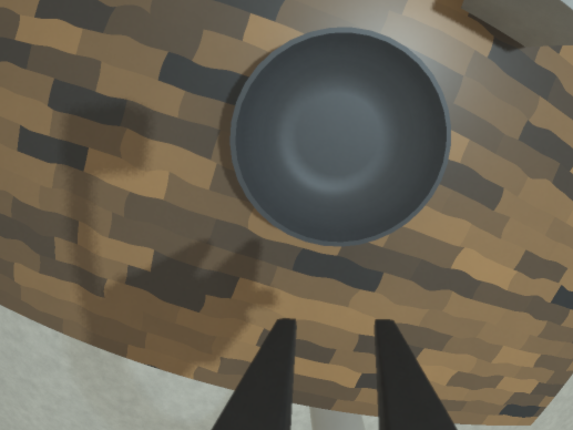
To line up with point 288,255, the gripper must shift left.
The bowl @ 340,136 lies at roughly 22.7 centimetres from the camera.
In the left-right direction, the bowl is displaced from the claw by 0.2 centimetres right.
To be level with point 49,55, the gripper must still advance 13.7 centimetres.
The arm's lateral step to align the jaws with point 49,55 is 18.7 centimetres left.
